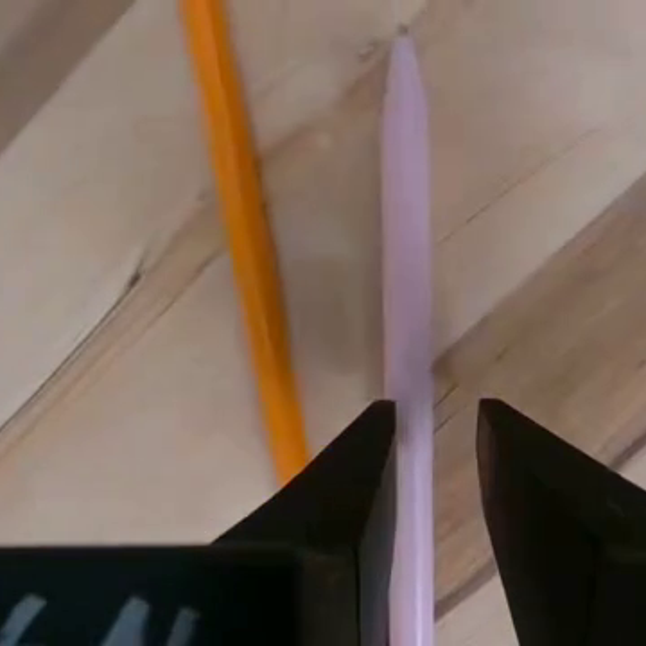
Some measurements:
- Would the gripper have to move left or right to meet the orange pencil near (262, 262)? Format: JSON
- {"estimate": "left"}
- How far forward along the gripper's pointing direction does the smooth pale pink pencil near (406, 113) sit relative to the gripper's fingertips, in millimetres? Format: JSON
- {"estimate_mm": 20}
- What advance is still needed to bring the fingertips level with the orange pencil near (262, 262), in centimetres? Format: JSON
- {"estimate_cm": 1.5}
